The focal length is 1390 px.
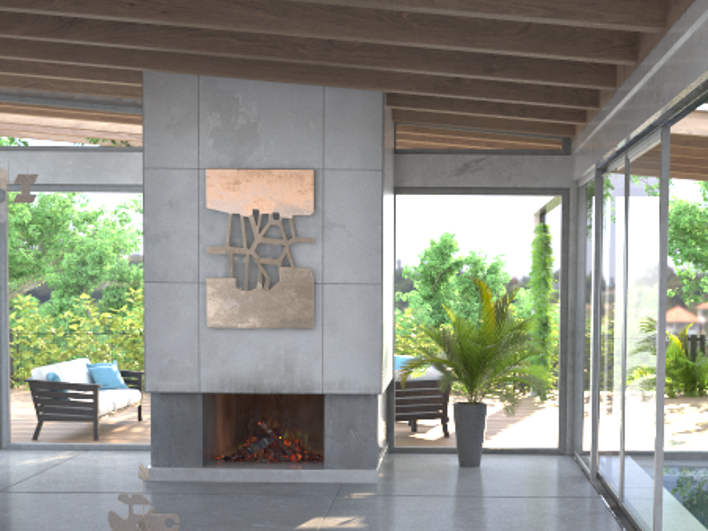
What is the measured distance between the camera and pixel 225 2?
9057 millimetres

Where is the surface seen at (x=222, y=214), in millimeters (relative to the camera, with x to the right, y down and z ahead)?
(-1116, -426, 12027)

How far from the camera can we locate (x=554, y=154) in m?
13.9

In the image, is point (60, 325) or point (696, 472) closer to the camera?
point (696, 472)

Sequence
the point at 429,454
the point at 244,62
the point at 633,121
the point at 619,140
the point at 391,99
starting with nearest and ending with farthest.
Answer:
the point at 633,121 → the point at 619,140 → the point at 244,62 → the point at 391,99 → the point at 429,454

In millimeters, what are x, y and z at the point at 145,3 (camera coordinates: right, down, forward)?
(-1314, -1644, 9088)

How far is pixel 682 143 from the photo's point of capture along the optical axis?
16.3 m

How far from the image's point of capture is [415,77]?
11.3 m

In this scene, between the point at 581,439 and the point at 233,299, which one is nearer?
the point at 233,299

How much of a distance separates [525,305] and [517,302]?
9 centimetres

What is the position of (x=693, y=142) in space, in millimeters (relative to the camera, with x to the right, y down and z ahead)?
(3981, -1445, 16303)

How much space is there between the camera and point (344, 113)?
11963mm

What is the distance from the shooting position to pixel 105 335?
1427 cm

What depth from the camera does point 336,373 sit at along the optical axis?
1195cm

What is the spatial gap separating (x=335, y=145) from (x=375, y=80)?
2.79 feet

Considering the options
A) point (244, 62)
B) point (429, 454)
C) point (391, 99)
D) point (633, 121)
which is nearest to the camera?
point (633, 121)

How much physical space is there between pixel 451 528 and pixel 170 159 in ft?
14.0

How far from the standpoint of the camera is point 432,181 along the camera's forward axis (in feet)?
45.9

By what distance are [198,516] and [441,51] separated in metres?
3.82

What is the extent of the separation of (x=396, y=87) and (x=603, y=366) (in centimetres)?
302

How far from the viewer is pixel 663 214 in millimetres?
8770

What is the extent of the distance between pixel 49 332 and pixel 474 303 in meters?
4.32
